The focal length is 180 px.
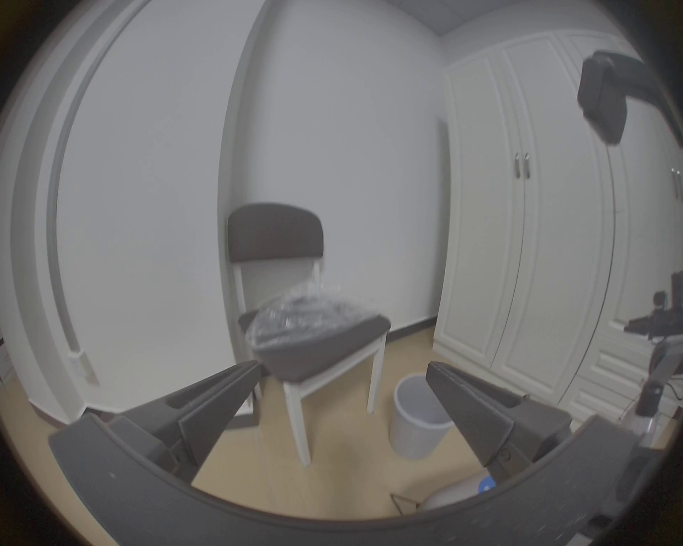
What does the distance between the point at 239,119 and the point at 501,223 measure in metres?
1.206

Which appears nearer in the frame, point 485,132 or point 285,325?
point 285,325

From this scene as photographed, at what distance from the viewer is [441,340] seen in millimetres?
1011

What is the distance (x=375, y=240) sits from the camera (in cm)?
95.6

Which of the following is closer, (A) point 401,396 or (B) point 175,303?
(B) point 175,303

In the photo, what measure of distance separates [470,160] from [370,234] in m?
0.661

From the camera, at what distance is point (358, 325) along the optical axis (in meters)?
0.535

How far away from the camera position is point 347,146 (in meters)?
0.777

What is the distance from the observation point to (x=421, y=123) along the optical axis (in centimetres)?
93.6

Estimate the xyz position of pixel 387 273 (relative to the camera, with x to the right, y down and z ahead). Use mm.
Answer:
(264, 0, 1041)

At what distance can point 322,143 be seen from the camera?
2.372 feet

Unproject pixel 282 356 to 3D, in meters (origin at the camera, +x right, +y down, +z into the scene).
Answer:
(-0.128, 0.180, 0.371)

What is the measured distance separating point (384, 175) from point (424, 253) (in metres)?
0.563

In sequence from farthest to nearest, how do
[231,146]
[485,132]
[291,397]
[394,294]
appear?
1. [394,294]
2. [485,132]
3. [231,146]
4. [291,397]

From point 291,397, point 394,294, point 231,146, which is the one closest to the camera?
point 291,397

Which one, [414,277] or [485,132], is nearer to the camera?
[485,132]

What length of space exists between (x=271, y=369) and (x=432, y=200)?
49.86 inches

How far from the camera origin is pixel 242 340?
643mm

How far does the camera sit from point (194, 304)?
0.414 meters

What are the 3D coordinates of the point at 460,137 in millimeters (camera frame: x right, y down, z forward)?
(637, -724, 731)

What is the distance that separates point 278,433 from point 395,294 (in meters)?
0.935

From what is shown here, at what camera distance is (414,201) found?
3.379ft

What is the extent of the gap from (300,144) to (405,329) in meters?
1.261
